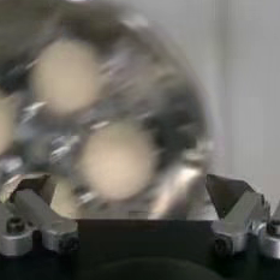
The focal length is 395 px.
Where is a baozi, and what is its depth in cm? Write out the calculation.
Position in the image: (64, 74)
Edge pixels: (35, 93), (97, 59)
Apparent size = sqrt((97 - 35)**2 + (93 - 59)**2) = 71 px
Physical size ~ 7.1 cm
Depth = focal length * physical size / apparent size = 395 * 7.1 / 71 = 39.5 cm
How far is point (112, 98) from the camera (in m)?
0.41
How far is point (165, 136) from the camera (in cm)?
39.5
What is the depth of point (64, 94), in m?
0.39
